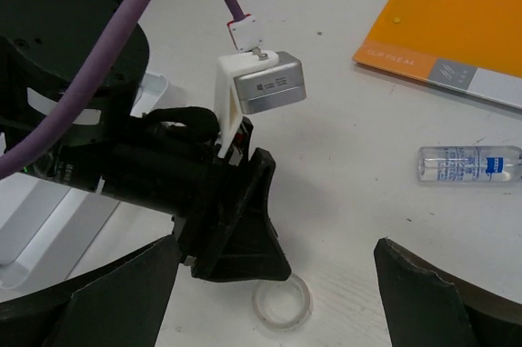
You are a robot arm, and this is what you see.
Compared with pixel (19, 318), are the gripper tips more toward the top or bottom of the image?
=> The gripper tips are closer to the top edge than pixel (19, 318).
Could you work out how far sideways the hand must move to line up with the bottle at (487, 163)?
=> That's 0.18 metres to the right.
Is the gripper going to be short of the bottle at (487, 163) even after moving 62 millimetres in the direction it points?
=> yes
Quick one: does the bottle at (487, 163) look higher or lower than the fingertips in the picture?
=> The bottle at (487, 163) is higher in the picture.
